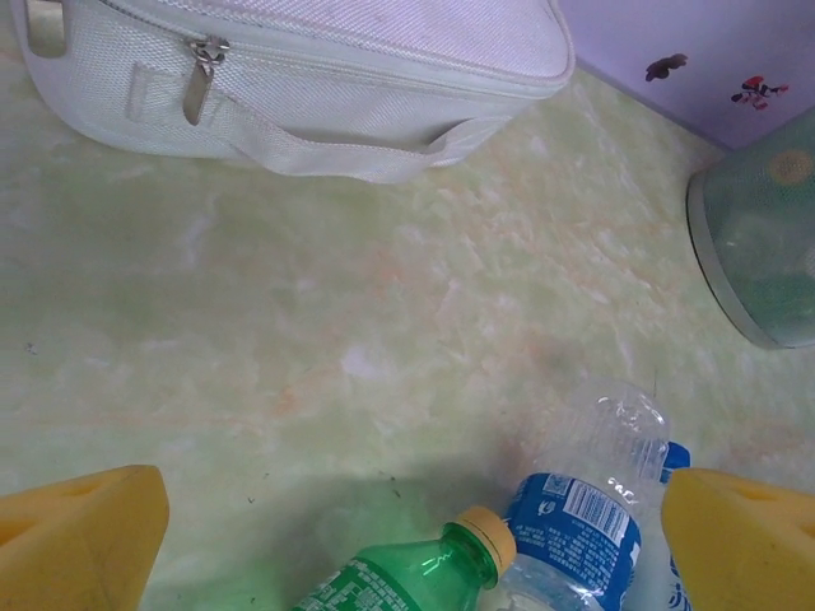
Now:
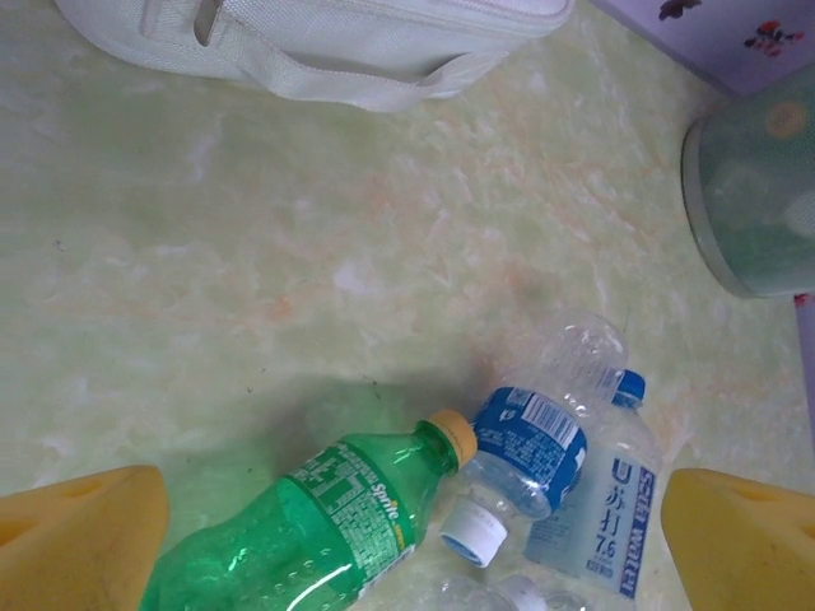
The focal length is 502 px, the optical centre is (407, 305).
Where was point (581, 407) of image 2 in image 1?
[628, 493]
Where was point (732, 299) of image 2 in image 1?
[758, 352]
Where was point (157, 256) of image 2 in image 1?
[143, 353]
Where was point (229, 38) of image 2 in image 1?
[221, 116]
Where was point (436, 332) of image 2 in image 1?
[456, 415]
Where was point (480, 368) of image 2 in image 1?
[507, 451]
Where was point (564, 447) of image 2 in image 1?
[617, 544]
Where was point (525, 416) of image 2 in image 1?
[567, 509]
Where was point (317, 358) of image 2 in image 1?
[327, 455]
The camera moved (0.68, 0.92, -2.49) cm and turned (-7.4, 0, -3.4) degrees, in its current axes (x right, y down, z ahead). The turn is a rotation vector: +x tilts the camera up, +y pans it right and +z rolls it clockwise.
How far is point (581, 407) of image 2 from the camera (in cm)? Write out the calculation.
Match in image 1: (628, 493)
Lens distortion: small
Without the rotation = (628, 493) rotated by (7.4, 0, 3.4) degrees = (610, 434)
Parallax in x = 610 - 581 = 29 px
Pixels from centre = 610 - 407 = 203 px
Depth = (focal length · move right - pixels from centre · move ahead) / parallax = (502 · 0.68 - 203 · (-2.49)) / 29 = (341.36 - (-505.47)) / 29 = 846.83 / 29 = 29.2 cm
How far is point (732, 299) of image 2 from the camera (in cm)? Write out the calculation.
Match in image 1: (758, 352)
Lens distortion: small
Without the rotation = (758, 352) rotated by (7.4, 0, 3.4) degrees = (754, 308)
Parallax in x = 754 - 732 = 22 px
Pixels from centre = 754 - 407 = 347 px
Depth = (focal length · move right - pixels from centre · move ahead) / parallax = (502 · 0.68 - 347 · (-2.49)) / 22 = (341.36 - (-864.03)) / 22 = 1205.39 / 22 = 54.8 cm
